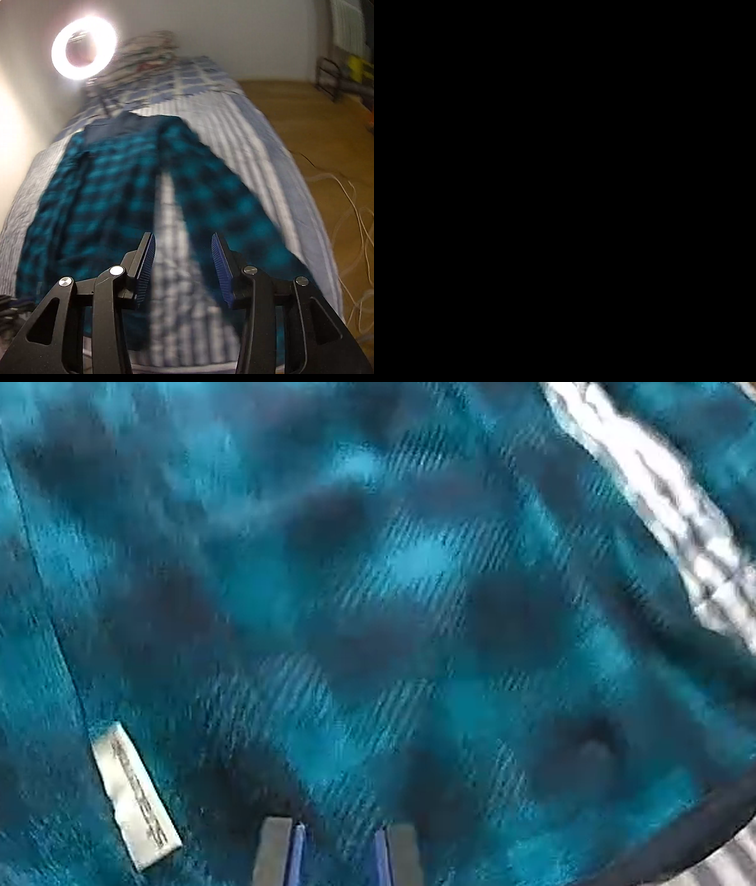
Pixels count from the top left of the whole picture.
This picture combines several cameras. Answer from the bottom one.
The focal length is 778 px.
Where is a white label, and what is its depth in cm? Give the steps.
Location: (131, 798)
Edges: (97, 734), (161, 860)
Apparent size = √((161 - 97)² + (860 - 734)²) = 141 px
Real size ≈ 3.1 cm
Distance = focal length · real size / apparent size = 778 · 3.1 / 141 = 17.1 cm
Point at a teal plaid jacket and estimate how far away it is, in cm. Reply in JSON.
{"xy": [131, 453], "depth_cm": 21.1}
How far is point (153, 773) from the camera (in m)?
0.17
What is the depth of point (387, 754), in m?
0.21
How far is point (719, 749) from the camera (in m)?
0.24
